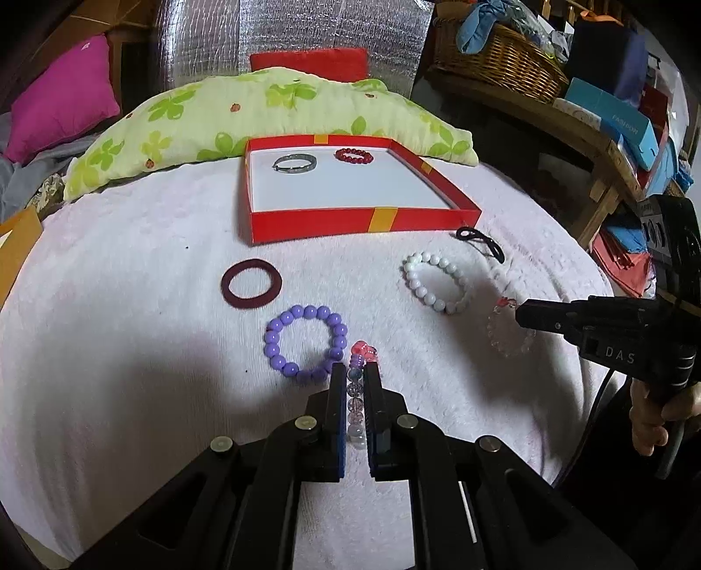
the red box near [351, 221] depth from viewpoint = 24.6 cm
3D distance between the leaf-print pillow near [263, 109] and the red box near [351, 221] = 31.1 cm
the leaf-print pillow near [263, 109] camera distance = 35.6 cm
